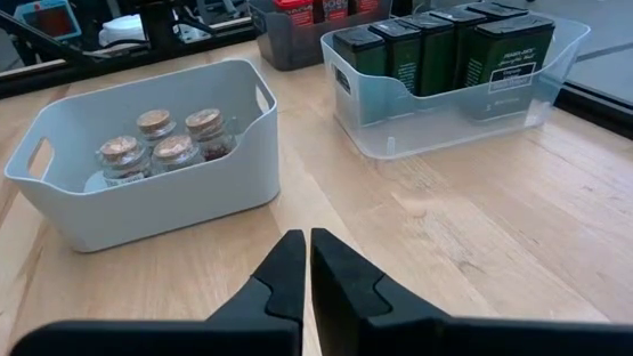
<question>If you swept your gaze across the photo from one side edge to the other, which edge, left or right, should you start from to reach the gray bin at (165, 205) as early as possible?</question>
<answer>left</answer>
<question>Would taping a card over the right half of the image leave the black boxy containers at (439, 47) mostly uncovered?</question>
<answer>no</answer>
